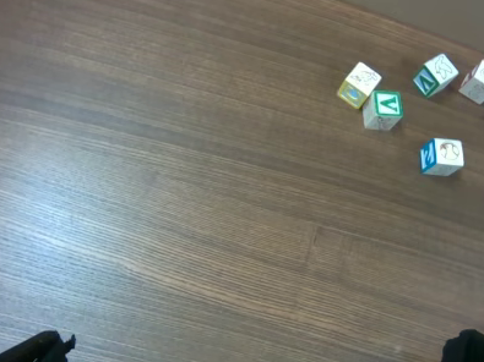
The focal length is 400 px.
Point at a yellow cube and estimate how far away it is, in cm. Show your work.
Location: (357, 87)
Endpoints: (346, 102), (371, 69)
Apparent span = sqrt((371 - 346)^2 + (102 - 69)^2) = 41 px
Actual span: about 4.2 cm
Depth = focal length * actual span / apparent span = 400 * 4.2 / 41 = 41.0 cm
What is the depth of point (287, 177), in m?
0.408
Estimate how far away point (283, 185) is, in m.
0.405
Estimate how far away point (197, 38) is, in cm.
44.3
